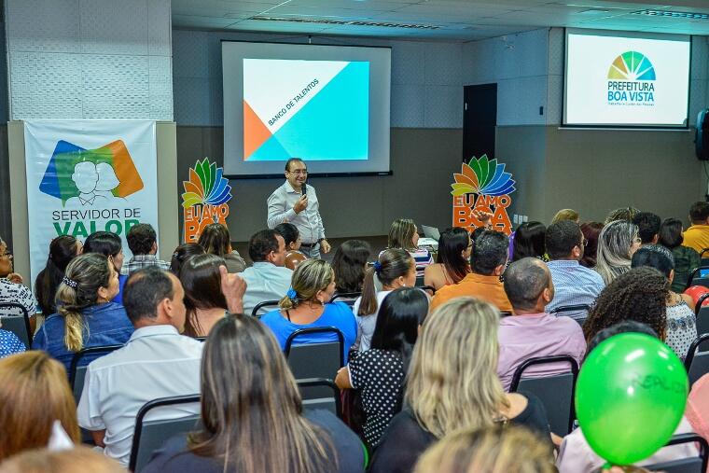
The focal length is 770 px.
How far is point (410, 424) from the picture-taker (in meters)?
2.08

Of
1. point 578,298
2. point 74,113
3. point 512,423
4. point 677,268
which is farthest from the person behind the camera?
point 74,113

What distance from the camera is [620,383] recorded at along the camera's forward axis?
1520mm

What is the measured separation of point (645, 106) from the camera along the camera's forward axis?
1021 centimetres

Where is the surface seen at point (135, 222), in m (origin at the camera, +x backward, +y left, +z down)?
(-6.64, 1.89, -0.12)

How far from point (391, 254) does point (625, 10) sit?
17.7 ft

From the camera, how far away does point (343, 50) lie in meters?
10.1

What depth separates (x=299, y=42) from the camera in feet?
33.1

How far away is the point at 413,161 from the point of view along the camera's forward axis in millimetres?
11156

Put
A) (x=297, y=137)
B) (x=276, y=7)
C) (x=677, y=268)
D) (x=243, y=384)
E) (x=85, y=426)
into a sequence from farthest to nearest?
1. (x=297, y=137)
2. (x=276, y=7)
3. (x=677, y=268)
4. (x=85, y=426)
5. (x=243, y=384)

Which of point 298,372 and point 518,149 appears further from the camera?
point 518,149

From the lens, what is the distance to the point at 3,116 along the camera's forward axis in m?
8.10

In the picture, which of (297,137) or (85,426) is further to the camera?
(297,137)

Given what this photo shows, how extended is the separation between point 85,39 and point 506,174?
4.83 meters

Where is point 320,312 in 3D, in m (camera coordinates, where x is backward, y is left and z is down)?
(-3.65, 0.16, 0.36)

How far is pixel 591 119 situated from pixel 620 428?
29.3ft

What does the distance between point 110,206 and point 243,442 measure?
509 cm

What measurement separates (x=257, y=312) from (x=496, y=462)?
3.35 meters

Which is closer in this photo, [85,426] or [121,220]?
[85,426]

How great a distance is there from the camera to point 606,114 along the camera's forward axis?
996cm

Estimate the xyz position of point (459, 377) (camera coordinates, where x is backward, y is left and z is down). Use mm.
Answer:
(-2096, -286, 384)

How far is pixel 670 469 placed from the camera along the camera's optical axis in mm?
2139

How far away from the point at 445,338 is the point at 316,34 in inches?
336
